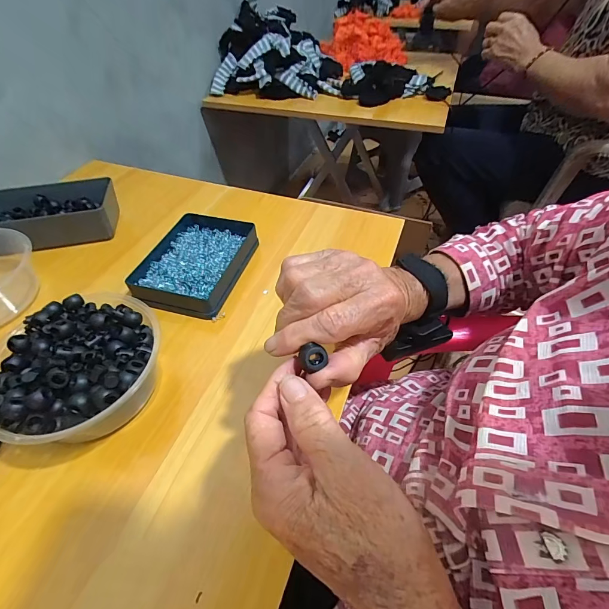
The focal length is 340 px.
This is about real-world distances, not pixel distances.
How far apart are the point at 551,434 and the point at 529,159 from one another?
0.893m

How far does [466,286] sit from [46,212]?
1.829ft

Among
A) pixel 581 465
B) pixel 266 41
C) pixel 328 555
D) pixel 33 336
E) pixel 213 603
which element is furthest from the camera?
pixel 266 41

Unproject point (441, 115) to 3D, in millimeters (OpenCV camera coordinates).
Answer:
(350, -481, 868)

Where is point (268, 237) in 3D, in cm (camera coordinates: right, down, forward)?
(-5.0, -9.2, 47.1)

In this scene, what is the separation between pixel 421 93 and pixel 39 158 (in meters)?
0.826

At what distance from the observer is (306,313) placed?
0.204 metres

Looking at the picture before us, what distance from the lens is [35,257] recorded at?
438 mm

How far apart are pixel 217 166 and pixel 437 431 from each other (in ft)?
3.127

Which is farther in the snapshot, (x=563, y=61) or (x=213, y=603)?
(x=563, y=61)

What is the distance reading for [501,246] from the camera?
1.074 ft

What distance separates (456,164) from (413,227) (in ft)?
0.697

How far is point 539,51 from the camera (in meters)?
0.708

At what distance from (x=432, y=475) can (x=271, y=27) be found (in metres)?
1.134

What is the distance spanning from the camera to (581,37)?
69.3 centimetres

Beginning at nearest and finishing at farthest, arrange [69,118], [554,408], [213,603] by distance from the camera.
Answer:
[554,408] → [213,603] → [69,118]

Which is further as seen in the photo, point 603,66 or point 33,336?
point 603,66

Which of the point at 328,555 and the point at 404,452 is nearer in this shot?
the point at 328,555

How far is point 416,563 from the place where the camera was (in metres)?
0.137

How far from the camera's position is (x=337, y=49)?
951 millimetres

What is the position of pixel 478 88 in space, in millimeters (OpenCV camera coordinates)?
(748, -929, 1465)

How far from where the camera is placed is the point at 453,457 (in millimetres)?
227

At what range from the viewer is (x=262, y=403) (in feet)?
0.623
